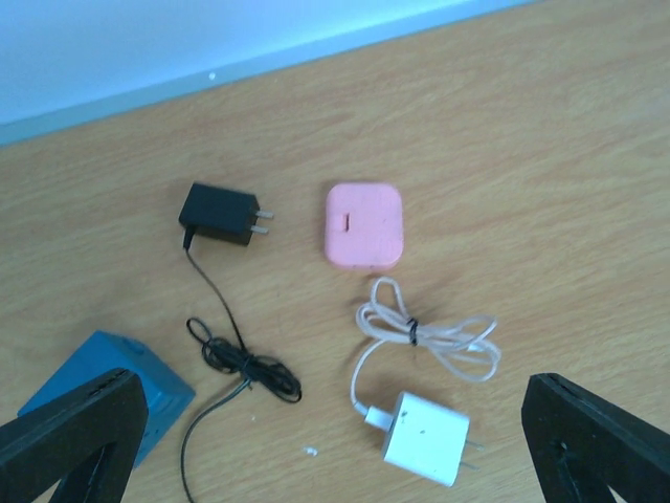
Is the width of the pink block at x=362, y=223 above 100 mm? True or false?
False.
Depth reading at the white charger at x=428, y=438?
242 mm.
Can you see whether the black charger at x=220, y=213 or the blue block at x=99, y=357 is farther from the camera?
The black charger.
